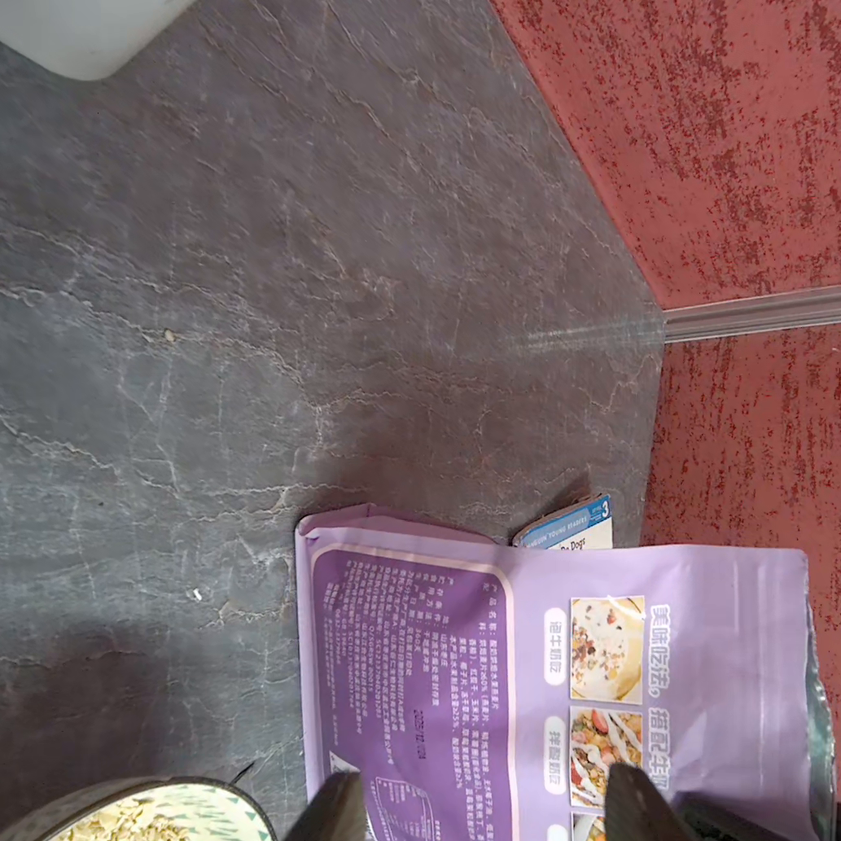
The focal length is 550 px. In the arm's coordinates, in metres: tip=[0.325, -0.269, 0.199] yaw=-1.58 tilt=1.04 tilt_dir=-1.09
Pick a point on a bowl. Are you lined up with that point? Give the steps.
Bowl: pixel (217, 816)
Going straight down, the gripper lands at: (56, 621)
Offset right in the picture ~ 0.030 m
Offset up in the picture ~ -0.066 m
Picture right, in the arm's axes = (cos(yaw), sin(yaw)) = (cos(-1.58), sin(-1.58)) = (-0.009, -1.000)
Picture up, in the arm's axes = (-sin(yaw), cos(yaw)) = (1.000, -0.009)
Move = offset right * picture right + offset up * picture up = 0.030 * (-0.009, -1.000) + (-0.066) * (1.000, -0.009) = (-0.066, -0.029) m
New position = tip + move = (0.325, -0.269) + (-0.066, -0.029) = (0.259, -0.298) m
Length of the move = sqrt((-0.066)**2 + (-0.029)**2) = 0.072 m
Lined up (within 0.02 m)? 0.072 >= 0.02, so no
